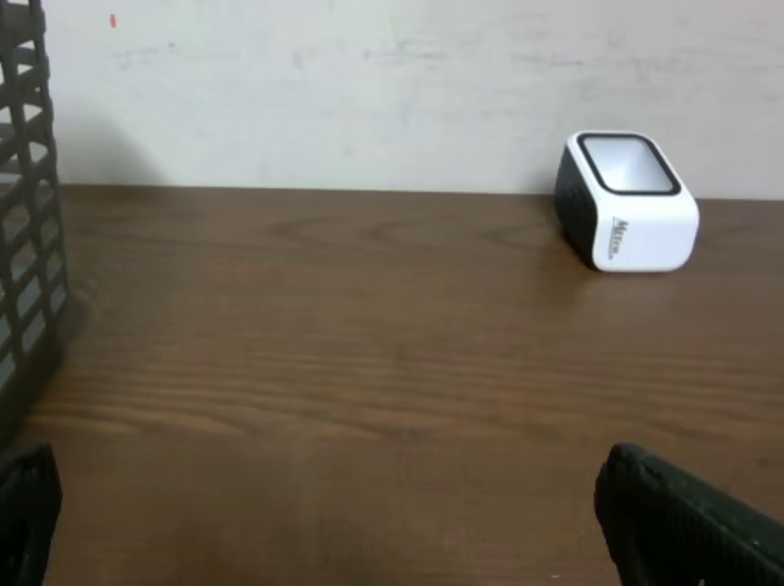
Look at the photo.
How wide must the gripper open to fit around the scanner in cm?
11.6
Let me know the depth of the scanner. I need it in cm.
43.6
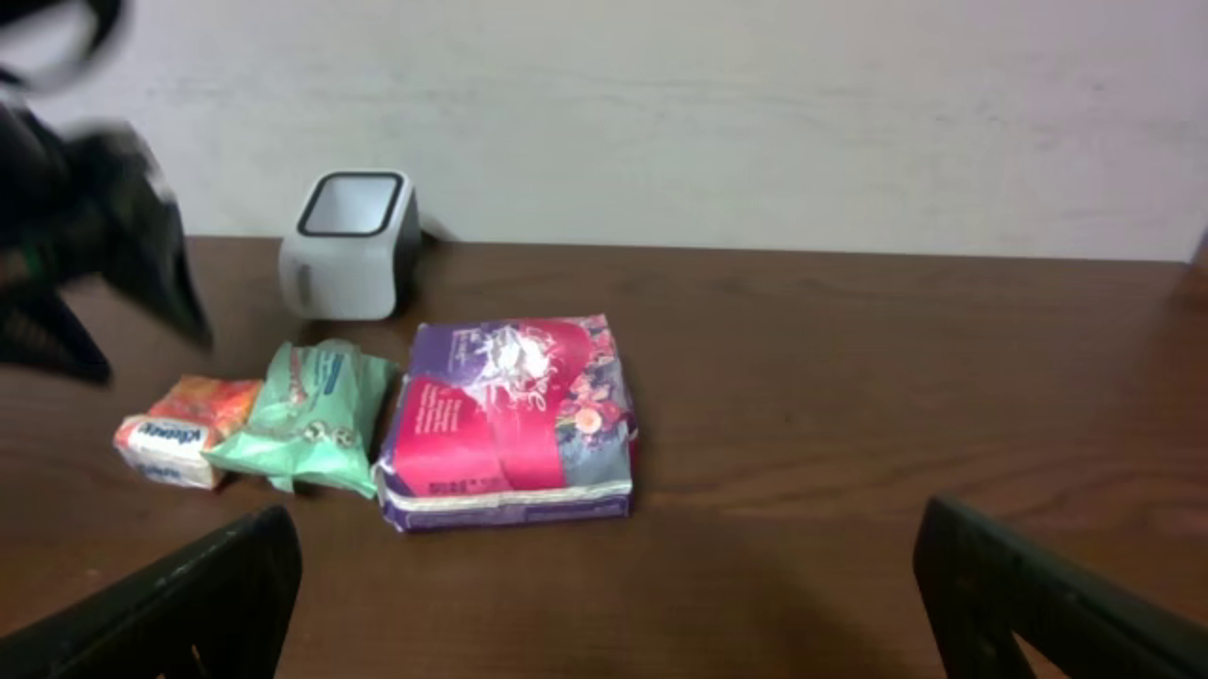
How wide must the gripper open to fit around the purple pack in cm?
11.8
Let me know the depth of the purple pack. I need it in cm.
29.2
